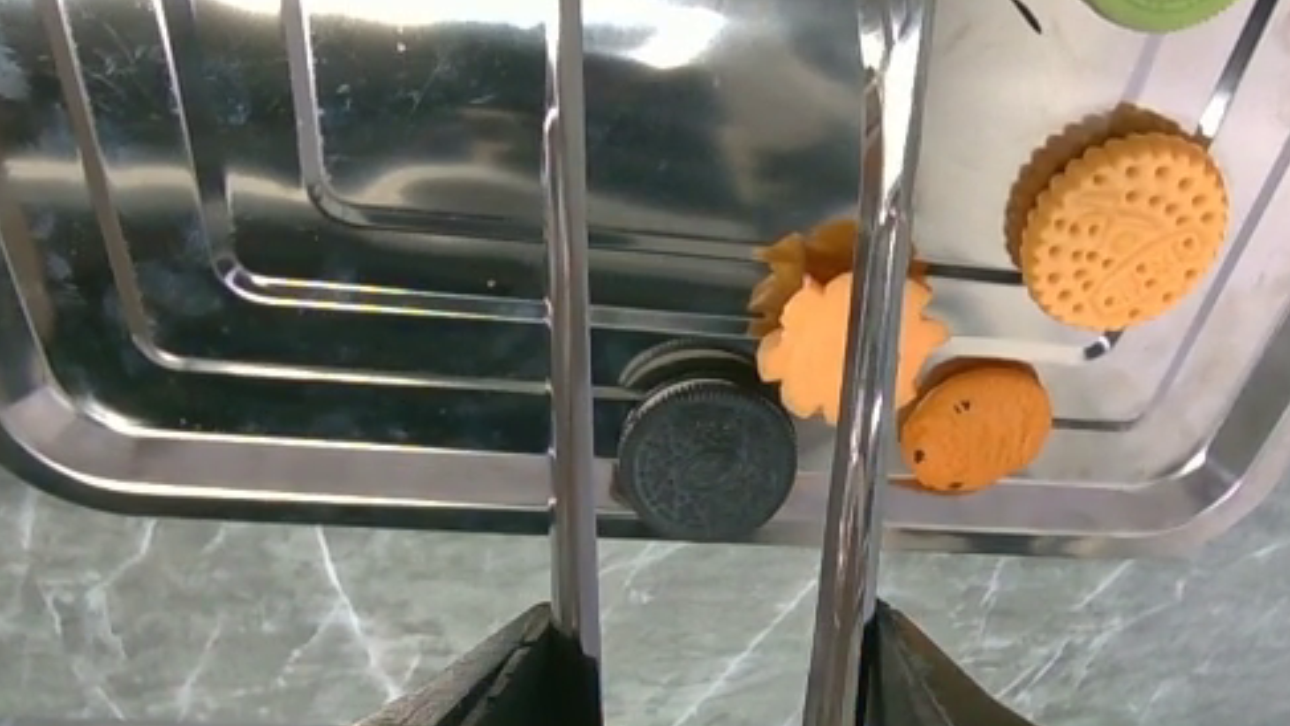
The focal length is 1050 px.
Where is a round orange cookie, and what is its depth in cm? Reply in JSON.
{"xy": [981, 419], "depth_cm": 27.8}
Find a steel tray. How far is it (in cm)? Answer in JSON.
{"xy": [210, 115], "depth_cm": 21.2}
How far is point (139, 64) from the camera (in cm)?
20.3
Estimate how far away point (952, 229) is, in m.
0.248
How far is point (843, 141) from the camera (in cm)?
23.1
